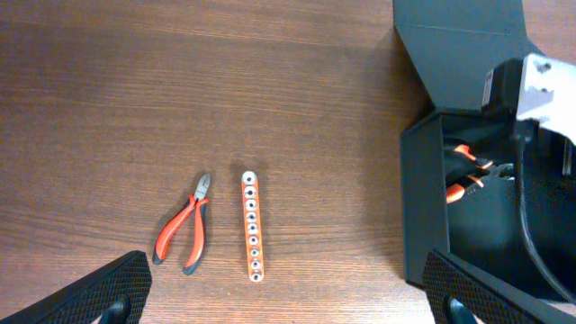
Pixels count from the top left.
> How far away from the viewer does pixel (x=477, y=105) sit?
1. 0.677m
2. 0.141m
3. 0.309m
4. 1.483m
3.
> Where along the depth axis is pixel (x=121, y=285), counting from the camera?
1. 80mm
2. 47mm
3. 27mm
1.
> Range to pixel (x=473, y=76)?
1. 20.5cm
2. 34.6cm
2.
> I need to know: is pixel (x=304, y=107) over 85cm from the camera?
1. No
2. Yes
1.
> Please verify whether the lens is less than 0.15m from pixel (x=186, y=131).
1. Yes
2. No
2.
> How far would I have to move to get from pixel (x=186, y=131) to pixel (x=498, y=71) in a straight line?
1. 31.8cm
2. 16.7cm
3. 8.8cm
1.
